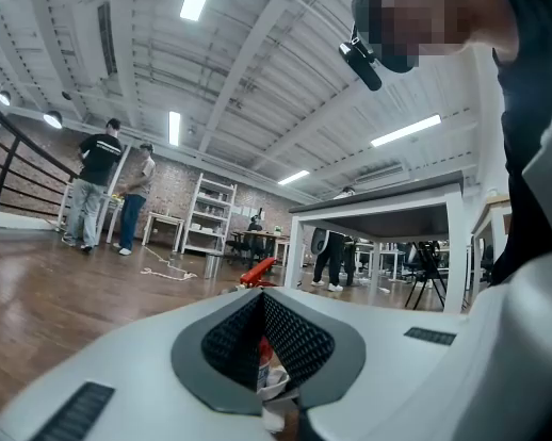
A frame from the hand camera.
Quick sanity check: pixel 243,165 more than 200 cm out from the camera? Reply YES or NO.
YES.
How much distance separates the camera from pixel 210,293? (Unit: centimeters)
Approximately 136.5 cm.
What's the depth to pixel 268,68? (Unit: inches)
Approximately 71.9 in.
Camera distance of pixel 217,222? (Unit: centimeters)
Approximately 437.2 cm.
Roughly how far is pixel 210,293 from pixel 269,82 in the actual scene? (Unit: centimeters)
Approximately 305.2 cm.
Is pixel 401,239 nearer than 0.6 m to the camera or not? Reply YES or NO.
NO.
